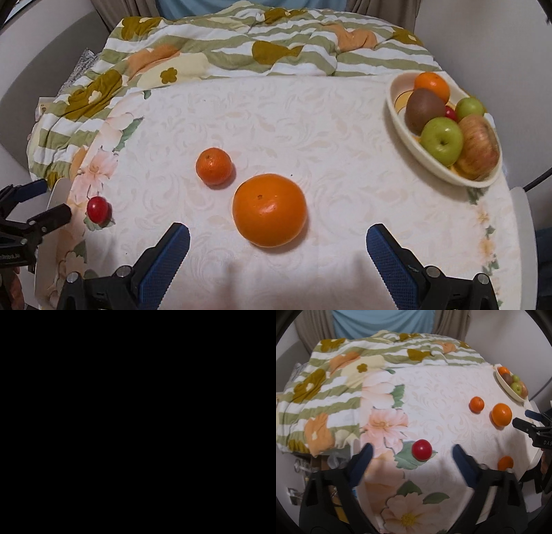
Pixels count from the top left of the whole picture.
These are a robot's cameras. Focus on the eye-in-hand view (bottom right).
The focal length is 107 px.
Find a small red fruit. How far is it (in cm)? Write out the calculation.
Position in the image: (422, 452)
Opposite edges: (411, 451), (432, 449)
Apparent size = √((432 - 411)² + (451 - 449)²) = 21 px
True size ≈ 3.1 cm
Depth = focal length · true size / apparent size = 107 · 3.1 / 21 = 15.8 cm
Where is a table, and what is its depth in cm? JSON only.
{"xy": [440, 399], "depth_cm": 22.9}
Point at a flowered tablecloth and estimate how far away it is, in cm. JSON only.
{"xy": [386, 420], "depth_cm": 19.5}
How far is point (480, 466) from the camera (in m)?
0.064
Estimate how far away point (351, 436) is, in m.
0.379
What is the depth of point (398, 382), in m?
0.249
